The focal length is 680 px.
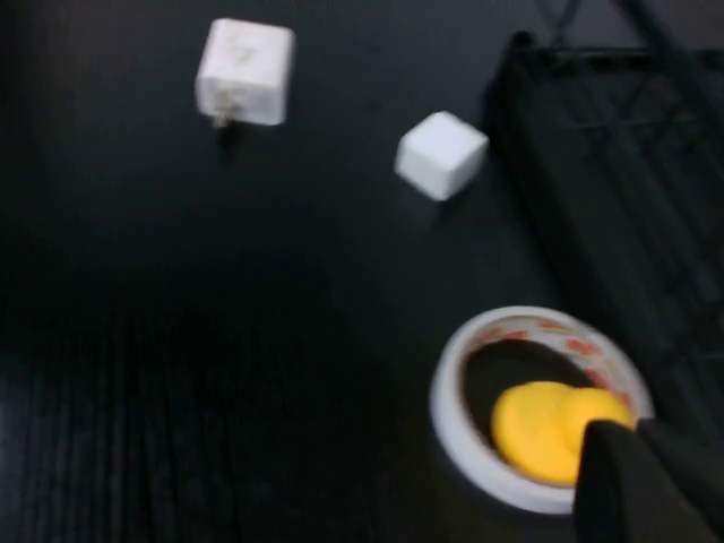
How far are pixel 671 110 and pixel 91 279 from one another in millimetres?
358

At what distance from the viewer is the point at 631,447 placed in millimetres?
103

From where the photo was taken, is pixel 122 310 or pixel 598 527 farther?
pixel 122 310

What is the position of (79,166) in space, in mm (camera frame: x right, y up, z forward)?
(-146, 62, 360)

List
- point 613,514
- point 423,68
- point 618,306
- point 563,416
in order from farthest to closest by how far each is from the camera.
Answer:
point 423,68 > point 618,306 > point 563,416 > point 613,514

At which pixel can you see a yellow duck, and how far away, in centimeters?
(543, 429), 29.0 centimeters

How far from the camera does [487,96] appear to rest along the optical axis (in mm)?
445

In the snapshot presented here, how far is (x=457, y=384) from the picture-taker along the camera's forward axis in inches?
12.20

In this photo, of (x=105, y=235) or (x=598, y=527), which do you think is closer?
(x=598, y=527)

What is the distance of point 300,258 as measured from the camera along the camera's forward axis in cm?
35.1

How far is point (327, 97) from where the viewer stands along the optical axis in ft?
1.382

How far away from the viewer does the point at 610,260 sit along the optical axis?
361 mm

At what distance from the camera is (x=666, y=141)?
0.427 metres

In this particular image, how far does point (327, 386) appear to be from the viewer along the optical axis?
314 millimetres

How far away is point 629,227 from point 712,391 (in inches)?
4.03

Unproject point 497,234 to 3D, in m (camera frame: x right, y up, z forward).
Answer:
(0.076, 0.029, 0.382)

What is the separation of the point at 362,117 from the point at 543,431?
0.221 meters

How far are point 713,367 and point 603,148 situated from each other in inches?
5.74
